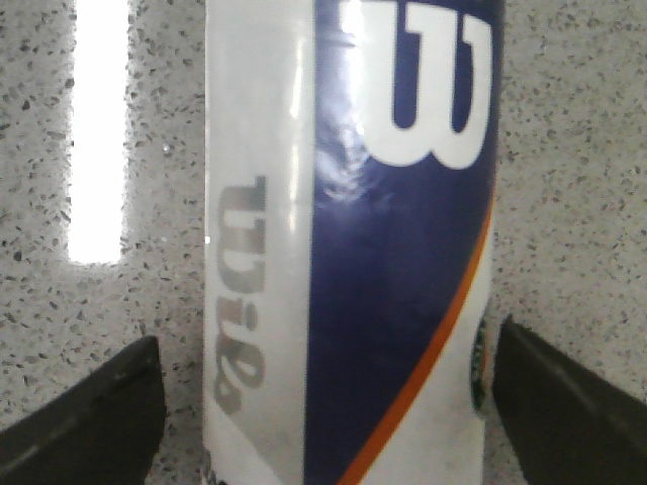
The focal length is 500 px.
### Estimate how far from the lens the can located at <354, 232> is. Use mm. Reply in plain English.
The estimated depth of the can located at <354, 232> from the camera is 92 millimeters.

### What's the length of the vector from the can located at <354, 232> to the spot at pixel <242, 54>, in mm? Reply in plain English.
The estimated distance from the spot at pixel <242, 54> to the can located at <354, 232> is 41 millimeters.

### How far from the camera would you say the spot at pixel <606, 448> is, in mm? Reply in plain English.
The depth at the spot at pixel <606, 448> is 74 millimeters.

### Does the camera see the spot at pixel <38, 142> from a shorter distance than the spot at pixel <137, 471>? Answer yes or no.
no

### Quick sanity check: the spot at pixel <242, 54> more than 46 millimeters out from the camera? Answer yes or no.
yes

